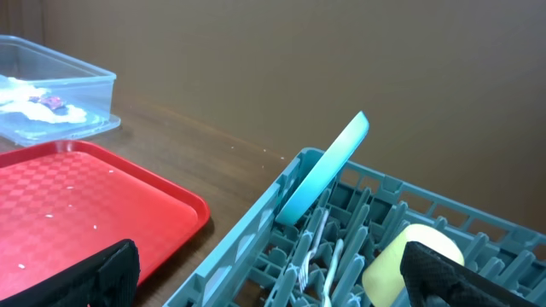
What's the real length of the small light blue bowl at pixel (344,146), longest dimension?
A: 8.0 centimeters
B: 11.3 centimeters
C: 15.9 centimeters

C: 15.9 centimeters

